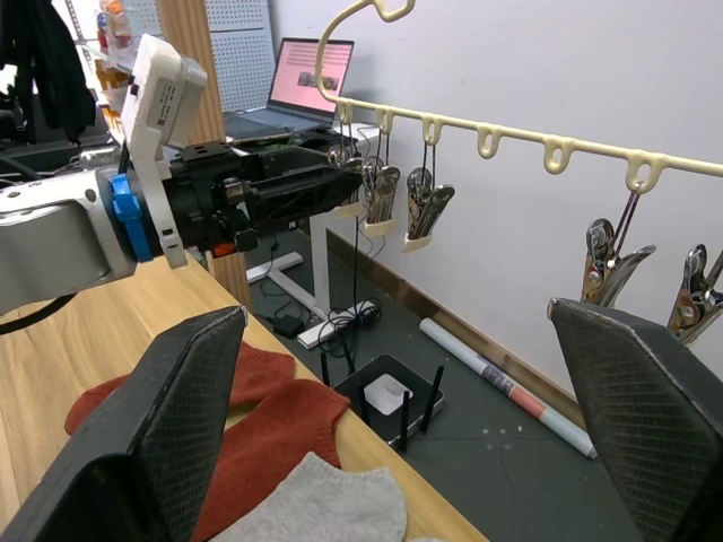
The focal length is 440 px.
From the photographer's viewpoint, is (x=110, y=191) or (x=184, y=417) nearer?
(x=184, y=417)

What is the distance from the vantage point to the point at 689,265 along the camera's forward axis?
18.3cm

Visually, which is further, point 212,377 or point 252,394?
point 252,394

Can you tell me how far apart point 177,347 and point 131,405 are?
14 millimetres

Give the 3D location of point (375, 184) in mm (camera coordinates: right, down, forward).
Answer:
(8, -48, 260)

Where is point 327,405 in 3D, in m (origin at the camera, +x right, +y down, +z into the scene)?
(-0.031, 0.121, 0.384)

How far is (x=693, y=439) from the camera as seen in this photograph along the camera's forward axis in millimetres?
61

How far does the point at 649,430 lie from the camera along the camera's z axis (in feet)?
0.229

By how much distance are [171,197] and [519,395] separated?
3.715 feet

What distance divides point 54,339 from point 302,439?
1.029 ft

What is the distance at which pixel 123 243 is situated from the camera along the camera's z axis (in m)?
0.227

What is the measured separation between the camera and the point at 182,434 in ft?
0.225

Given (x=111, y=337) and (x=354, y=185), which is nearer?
(x=354, y=185)

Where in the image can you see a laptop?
(304, 77)

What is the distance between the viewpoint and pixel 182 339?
78 millimetres

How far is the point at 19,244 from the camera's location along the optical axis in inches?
7.86

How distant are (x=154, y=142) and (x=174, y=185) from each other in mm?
24

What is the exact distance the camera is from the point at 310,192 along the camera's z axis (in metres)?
0.248
